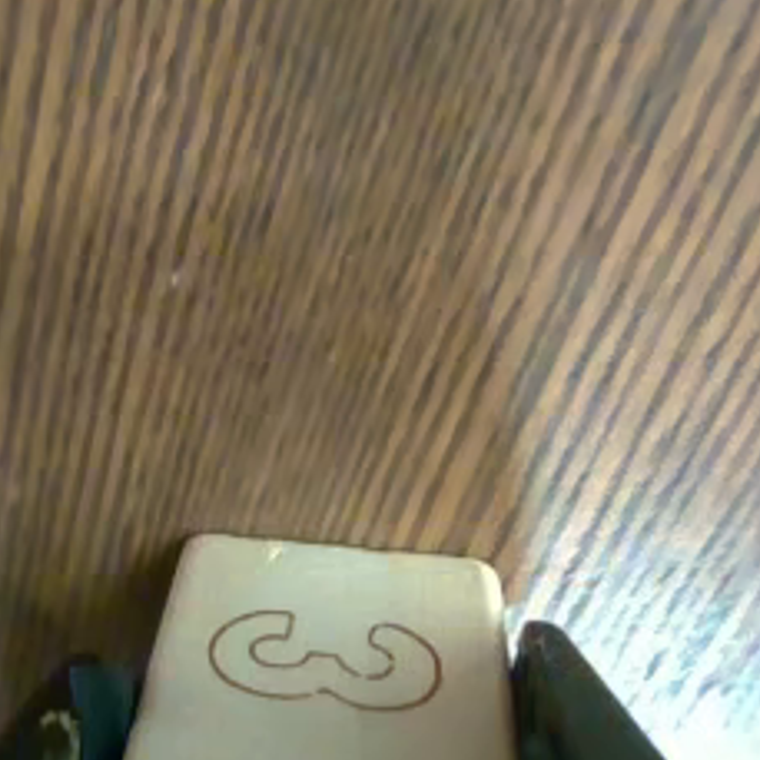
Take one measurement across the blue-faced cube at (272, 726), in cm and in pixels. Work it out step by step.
Physical span ≈ 2.8 cm
Edges: (134, 726), (512, 726)
Span in pixels = 512 - 134 = 378 px
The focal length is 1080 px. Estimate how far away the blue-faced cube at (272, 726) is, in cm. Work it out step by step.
Depth = focal length × physical span / span in pixels = 1080 × 2.8 / 378 = 8.0 cm
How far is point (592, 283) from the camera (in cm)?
8.7
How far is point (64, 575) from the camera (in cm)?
10.6
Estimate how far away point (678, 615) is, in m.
0.100
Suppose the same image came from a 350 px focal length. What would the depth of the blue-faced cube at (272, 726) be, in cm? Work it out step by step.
Depth = focal length × physical span / span in pixels = 350 × 2.8 / 378 = 2.6 cm
